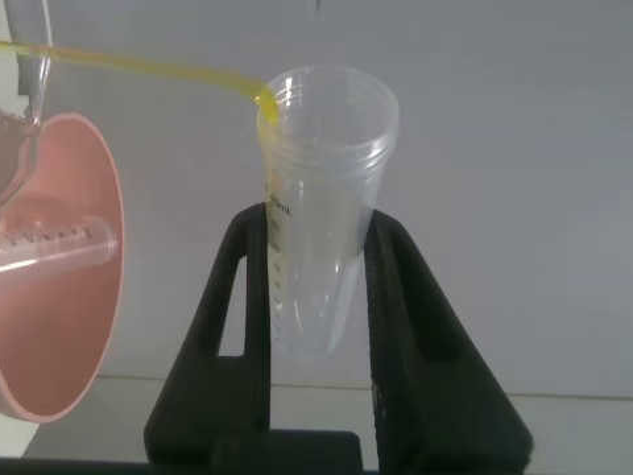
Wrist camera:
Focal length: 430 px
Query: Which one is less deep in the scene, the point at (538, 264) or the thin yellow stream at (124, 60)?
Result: the thin yellow stream at (124, 60)
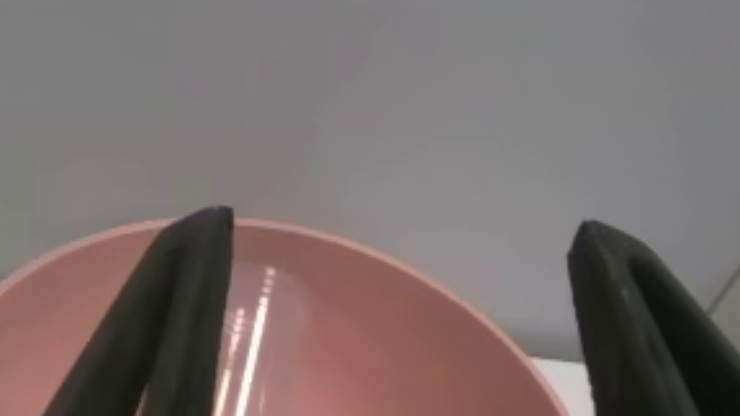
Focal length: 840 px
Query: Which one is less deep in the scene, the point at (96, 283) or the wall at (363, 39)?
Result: the point at (96, 283)
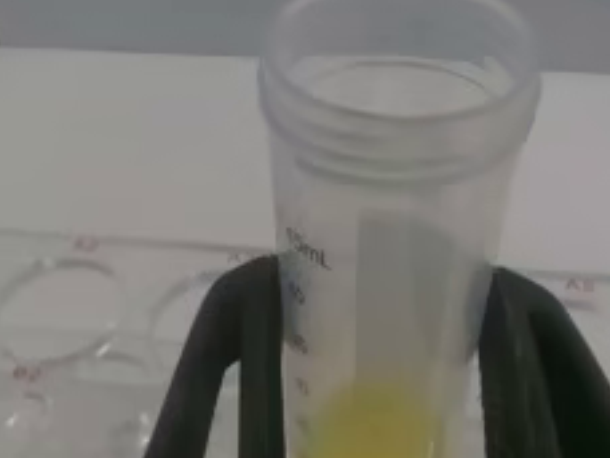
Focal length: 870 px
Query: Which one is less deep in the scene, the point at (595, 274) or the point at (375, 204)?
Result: the point at (375, 204)
